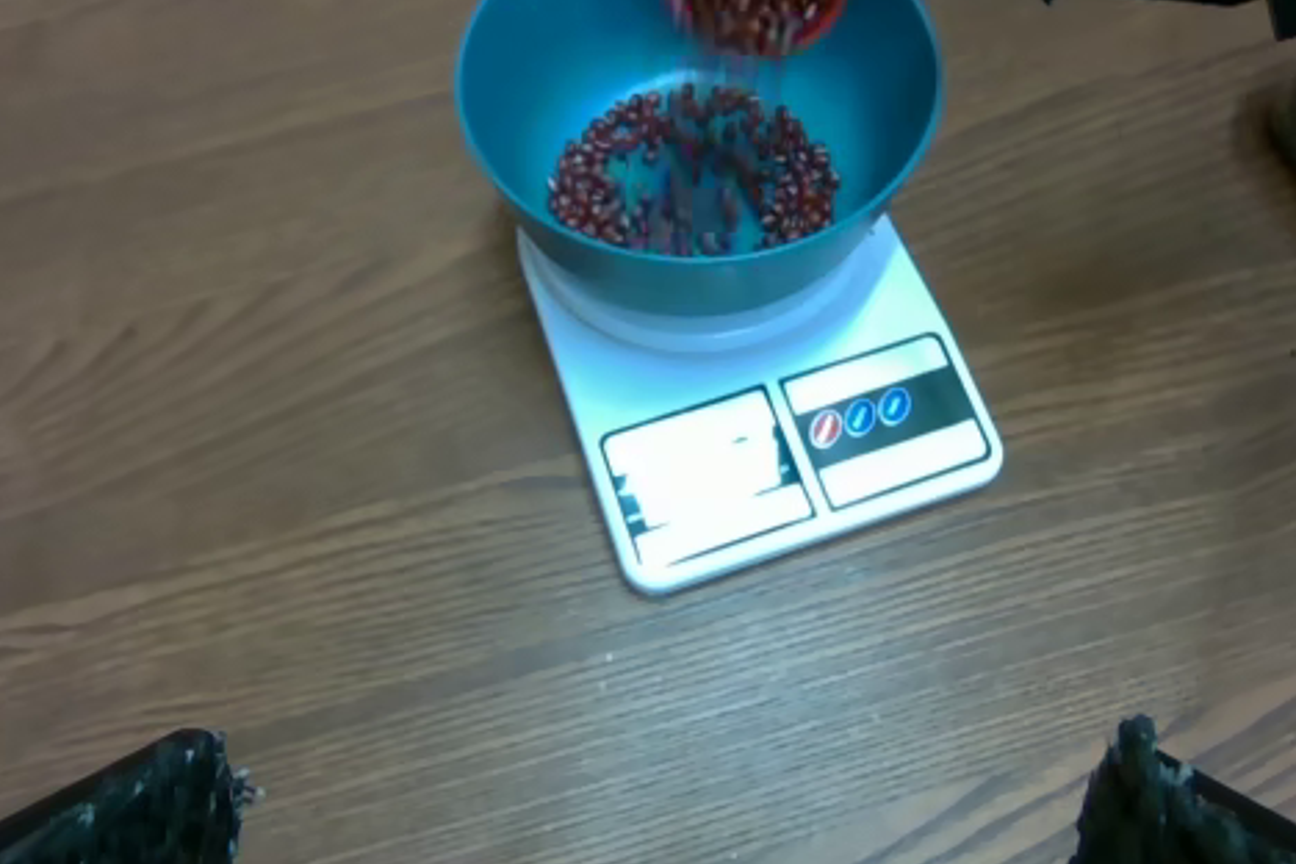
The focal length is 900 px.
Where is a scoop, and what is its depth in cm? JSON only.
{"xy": [826, 20], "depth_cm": 28.6}
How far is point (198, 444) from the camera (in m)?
0.37
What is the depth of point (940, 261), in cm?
39.7
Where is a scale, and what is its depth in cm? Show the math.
Pixel: (785, 422)
Opposite edges: (574, 418), (932, 301)
Apparent span = √((932 − 574)² + (418 − 301)²) = 377 px
Physical span ≈ 15.0 cm
Distance from the camera = focal length × physical span ÷ apparent span = 900 × 15.0 ÷ 377 = 35.8 cm
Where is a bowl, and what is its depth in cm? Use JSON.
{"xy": [574, 45], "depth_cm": 35.9}
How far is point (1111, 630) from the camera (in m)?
0.33
